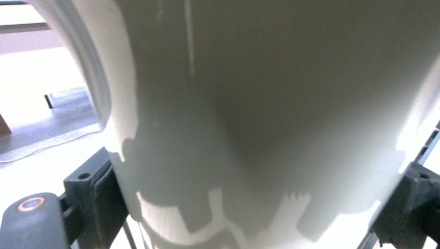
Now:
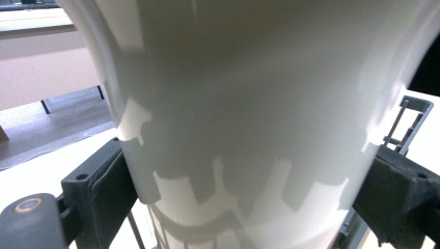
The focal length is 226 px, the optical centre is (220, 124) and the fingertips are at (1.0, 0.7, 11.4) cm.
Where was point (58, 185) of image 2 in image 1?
[61, 184]
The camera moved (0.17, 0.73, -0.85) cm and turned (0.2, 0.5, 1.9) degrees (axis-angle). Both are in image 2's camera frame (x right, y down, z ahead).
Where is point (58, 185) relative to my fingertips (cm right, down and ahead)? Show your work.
Same point in image 1: (61, 184)
Lens distortion: small
Without the rotation = (61, 184) rotated by (-0.2, -0.5, -1.9) degrees = (60, 191)
Shift in y = 191 - 185 = 6 px, too small to triangulate
Depth ≈ 26.1 cm
Right of the camera ≈ -18.9 cm
Down from the camera ≈ 7.1 cm
Offset = (right, down, depth) - fingertips = (-18.9, 7.1, 26.1) - (1.0, 0.7, 11.4) = (-19.9, 6.4, 14.7) cm
If I closed now, would that point be between the fingertips? no
